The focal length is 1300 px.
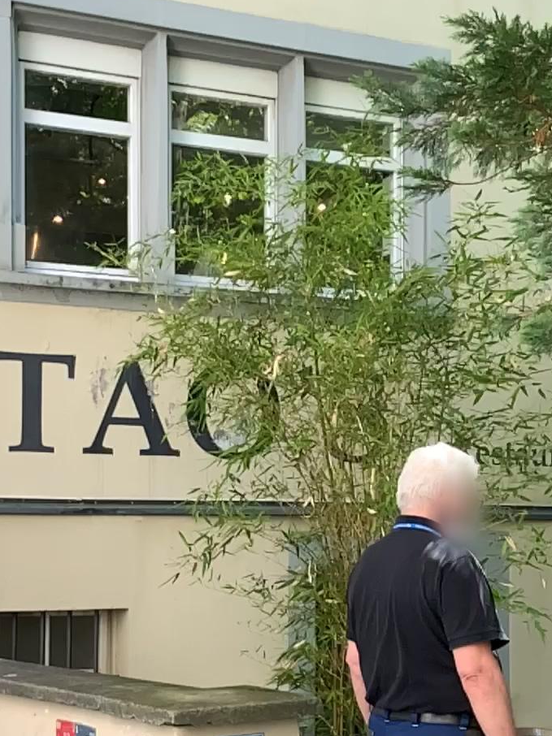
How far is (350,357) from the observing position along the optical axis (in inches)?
193

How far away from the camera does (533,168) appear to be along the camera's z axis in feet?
8.12

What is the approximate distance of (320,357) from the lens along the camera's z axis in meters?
4.97

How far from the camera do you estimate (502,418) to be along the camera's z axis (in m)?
5.01

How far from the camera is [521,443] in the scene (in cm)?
508

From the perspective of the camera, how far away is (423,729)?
3.40 meters

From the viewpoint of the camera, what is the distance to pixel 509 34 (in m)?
2.29

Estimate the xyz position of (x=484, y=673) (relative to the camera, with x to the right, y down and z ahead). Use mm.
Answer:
(538, 789, 3347)

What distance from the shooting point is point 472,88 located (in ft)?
7.85

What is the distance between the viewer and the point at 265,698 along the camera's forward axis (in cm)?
443
